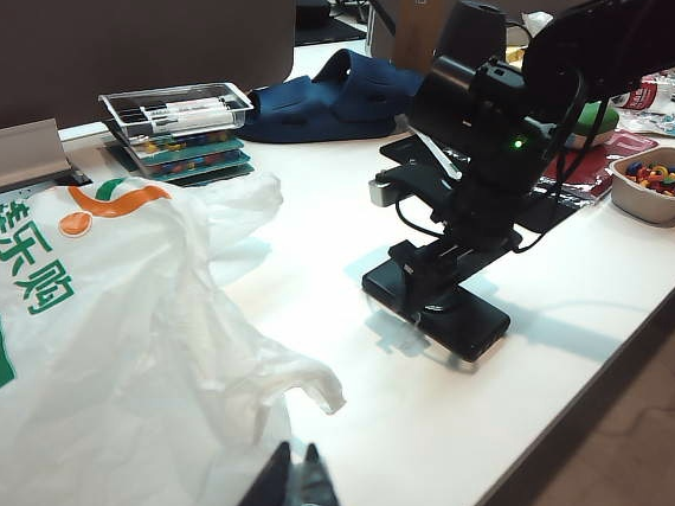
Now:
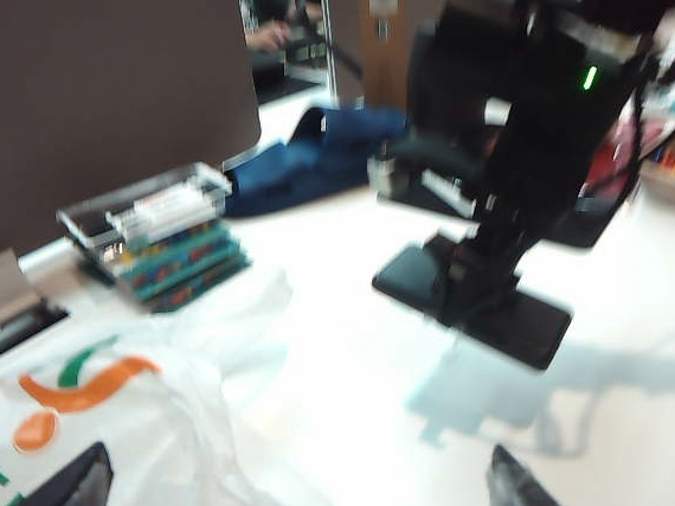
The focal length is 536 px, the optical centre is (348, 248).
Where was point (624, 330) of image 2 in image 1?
[548, 294]
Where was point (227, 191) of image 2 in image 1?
[248, 107]
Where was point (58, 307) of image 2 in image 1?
[84, 176]
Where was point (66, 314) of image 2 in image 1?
[92, 183]
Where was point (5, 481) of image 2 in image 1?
[49, 249]
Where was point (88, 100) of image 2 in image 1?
[144, 2]
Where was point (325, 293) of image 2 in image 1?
[312, 214]
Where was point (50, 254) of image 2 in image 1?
[85, 133]
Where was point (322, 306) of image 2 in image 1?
[307, 224]
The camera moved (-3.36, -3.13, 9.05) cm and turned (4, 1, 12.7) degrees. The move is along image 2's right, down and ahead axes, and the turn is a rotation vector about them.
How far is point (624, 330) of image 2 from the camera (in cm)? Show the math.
Match in image 1: (548, 294)
Lens distortion: small
Corrected for the turn = (548, 294) rotated by (-4, -1, -12.7) degrees = (548, 287)
Shift in x = 548 - 624 = -76 px
Pixels from centre = 548 - 348 = 200 px
Depth = (focal length × move right - pixels from centre × move ahead) / shift = (536 × (-3.36) - 200 × 9.05) / (-76) = (-1800.96 - 1810) / (-76) = -3610.96 / (-76) = 47.5 cm
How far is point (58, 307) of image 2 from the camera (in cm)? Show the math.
Match in image 1: (84, 176)
Lens distortion: small
Corrected for the turn = (84, 176) rotated by (-4, -1, -12.7) degrees = (68, 274)
Shift in y = 274 - 307 = -33 px
Pixels from centre = 274 - 248 = 26 px
Depth = (focal length × move down - pixels from centre × move ahead) / shift = (536 × (-3.13) - 26 × 9.05) / (-33) = (-1677.68 - 235.3) / (-33) = -1912.98 / (-33) = 58.0 cm
